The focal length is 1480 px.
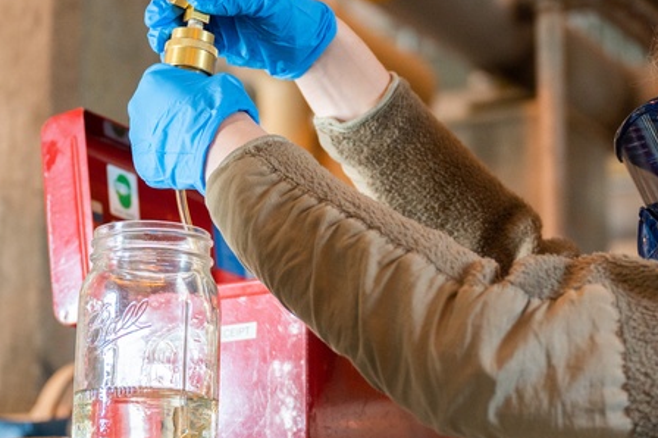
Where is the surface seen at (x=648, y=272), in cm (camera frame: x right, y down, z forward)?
(22, 4, 101)

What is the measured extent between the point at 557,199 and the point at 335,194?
9.16ft

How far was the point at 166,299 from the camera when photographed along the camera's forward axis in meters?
1.32

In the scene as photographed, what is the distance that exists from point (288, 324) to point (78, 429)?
0.69 feet

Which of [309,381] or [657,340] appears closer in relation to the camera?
[657,340]

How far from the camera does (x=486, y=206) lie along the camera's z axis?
1.62 metres

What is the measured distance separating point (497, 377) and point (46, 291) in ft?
5.72

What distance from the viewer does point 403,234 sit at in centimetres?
105

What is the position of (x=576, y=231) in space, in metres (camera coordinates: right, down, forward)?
(0.73, 0.04, 4.35)

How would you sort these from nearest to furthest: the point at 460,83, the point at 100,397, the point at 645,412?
the point at 645,412, the point at 100,397, the point at 460,83

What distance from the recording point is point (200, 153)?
120 centimetres

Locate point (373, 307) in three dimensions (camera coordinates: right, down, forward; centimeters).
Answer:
(3, 6, 101)

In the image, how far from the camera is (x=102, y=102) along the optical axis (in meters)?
2.73

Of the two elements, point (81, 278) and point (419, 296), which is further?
point (81, 278)

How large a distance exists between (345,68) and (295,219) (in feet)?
1.41

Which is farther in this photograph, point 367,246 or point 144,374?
point 144,374

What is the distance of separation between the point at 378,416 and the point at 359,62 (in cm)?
35

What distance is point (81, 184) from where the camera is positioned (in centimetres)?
146

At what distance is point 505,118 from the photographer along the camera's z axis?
4316 mm

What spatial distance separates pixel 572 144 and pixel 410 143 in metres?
2.96

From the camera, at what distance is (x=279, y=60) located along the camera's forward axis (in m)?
1.40

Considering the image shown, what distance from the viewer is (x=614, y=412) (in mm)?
954

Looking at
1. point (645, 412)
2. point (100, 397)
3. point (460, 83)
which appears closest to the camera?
point (645, 412)
